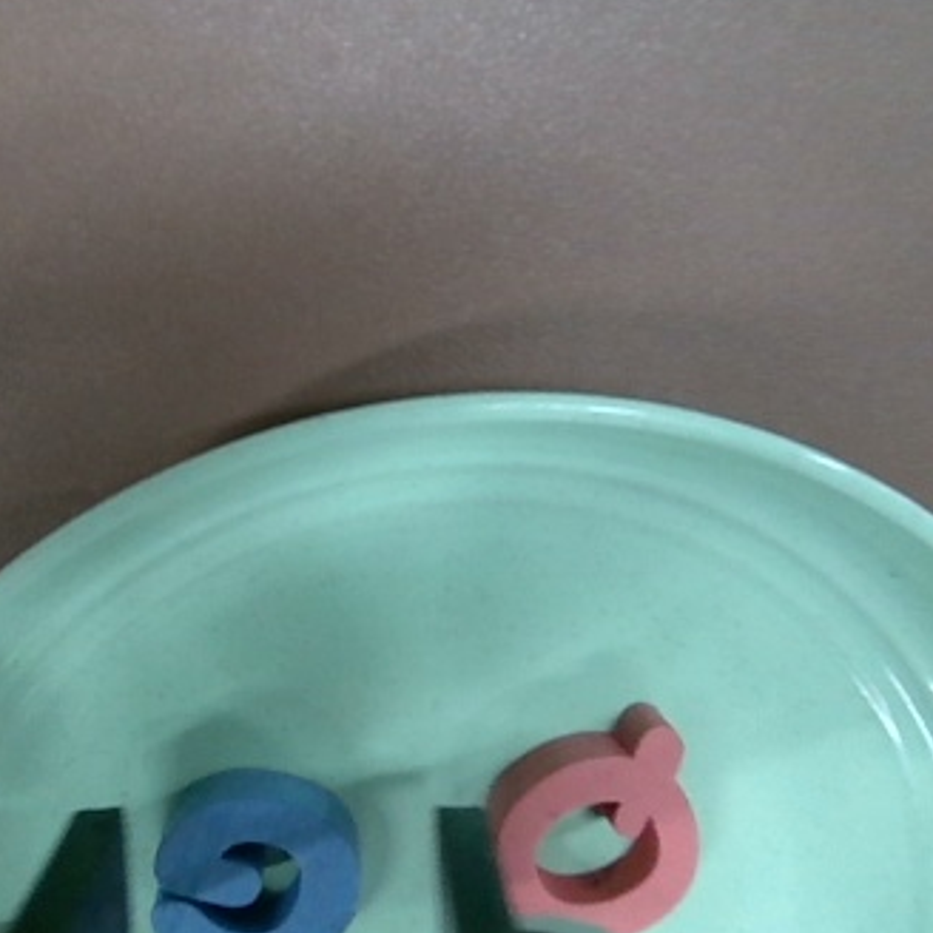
**Question:** Horizontal alignment with the green plate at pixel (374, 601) requires moving which way, left or right?
**Answer:** right

